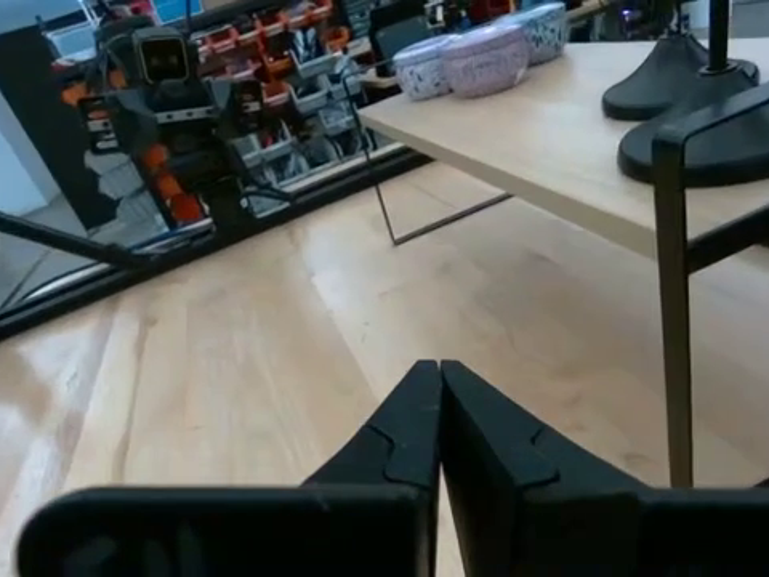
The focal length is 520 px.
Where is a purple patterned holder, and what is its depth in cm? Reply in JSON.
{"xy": [486, 55], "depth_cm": 37.5}
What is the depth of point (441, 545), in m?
0.252
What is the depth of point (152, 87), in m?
0.530
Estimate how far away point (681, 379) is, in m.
0.175
